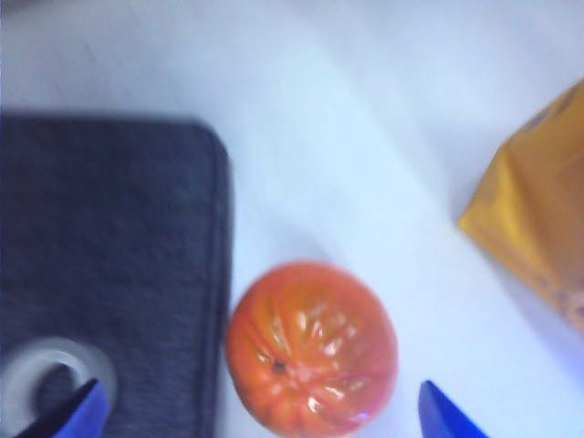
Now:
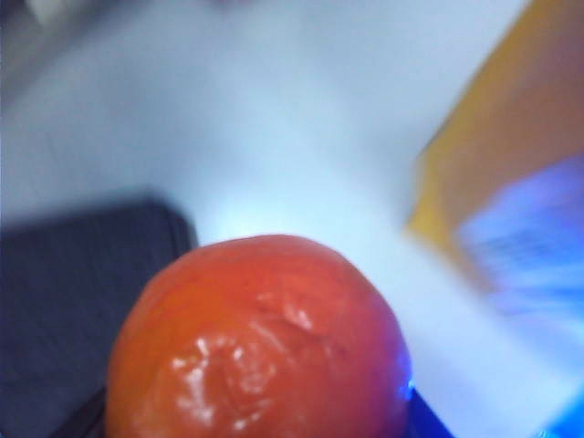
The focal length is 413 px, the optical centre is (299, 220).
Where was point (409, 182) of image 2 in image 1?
[464, 179]
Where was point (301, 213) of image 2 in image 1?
[349, 183]
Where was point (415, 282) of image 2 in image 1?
[455, 279]
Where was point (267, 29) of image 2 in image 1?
out of view
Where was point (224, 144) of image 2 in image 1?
[281, 93]
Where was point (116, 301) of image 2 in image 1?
[130, 223]
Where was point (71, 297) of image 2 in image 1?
[77, 206]
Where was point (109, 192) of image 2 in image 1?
[143, 110]
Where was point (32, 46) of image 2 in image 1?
out of view
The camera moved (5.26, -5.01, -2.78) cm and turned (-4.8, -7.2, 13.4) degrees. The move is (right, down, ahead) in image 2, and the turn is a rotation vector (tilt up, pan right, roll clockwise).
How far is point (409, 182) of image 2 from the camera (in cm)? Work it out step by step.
In image 1: (464, 179)
Lens distortion: small
Corrected for the turn = (464, 179) rotated by (4.8, 7.2, -13.4) degrees = (511, 94)
Shift in x = 511 - 409 = 102 px
Pixels from centre = 511 - 299 = 212 px
Depth = (focal length * move right - pixels from centre * move ahead) / shift = (413 * 5.26 - 212 * (-2.78)) / 102 = (2172.38 - (-589.36)) / 102 = 2761.74 / 102 = 27.1 cm
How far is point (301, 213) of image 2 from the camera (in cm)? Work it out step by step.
In image 1: (349, 183)
Lens distortion: small
Corrected for the turn = (349, 183) rotated by (4.8, 7.2, -13.4) degrees = (389, 130)
Shift in x = 389 - 301 = 88 px
Pixels from centre = 389 - 299 = 90 px
Depth = (focal length * move right - pixels from centre * move ahead) / shift = (413 * 5.26 - 90 * (-2.78)) / 88 = (2172.38 - (-250.2)) / 88 = 2422.58 / 88 = 27.5 cm
